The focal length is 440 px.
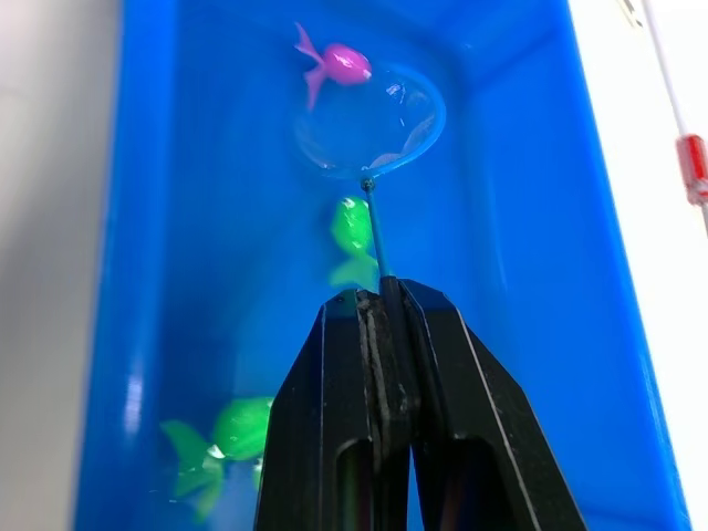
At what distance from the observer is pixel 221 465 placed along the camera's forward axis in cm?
12.6

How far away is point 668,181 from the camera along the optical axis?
41.2 cm

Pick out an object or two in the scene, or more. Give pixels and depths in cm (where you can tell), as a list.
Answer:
- pink fish [336, 64]: 17.9 cm
- green fish [355, 228]: 16.5 cm
- net [371, 121]

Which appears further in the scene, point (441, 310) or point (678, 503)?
point (678, 503)

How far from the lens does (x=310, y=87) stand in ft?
0.59

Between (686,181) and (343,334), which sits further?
(686,181)

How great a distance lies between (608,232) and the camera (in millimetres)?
175

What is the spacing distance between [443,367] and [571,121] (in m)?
0.17

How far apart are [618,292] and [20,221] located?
0.20m

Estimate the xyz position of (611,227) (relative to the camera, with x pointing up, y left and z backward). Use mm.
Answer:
(14, -105, -175)

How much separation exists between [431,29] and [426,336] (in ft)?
0.66

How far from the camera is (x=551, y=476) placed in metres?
0.06

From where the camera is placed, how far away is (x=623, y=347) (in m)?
0.17

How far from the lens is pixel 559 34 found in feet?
0.63

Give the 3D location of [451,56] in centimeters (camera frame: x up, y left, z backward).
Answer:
(10.8, -5.2, -22.6)

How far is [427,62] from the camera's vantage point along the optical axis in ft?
0.73

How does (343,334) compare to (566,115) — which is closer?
(343,334)

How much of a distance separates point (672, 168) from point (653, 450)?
376mm
